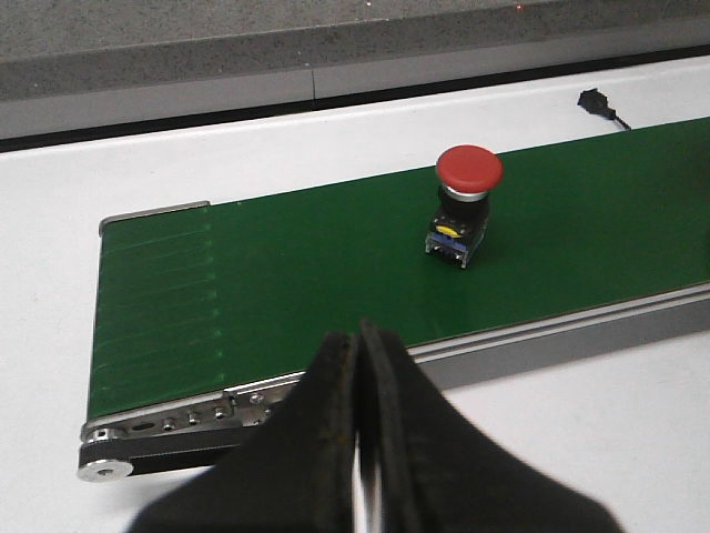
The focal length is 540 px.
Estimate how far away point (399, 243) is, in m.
0.379
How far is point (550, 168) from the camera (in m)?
0.424
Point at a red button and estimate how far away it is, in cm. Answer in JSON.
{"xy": [467, 167], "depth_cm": 30.7}
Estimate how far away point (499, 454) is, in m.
0.069
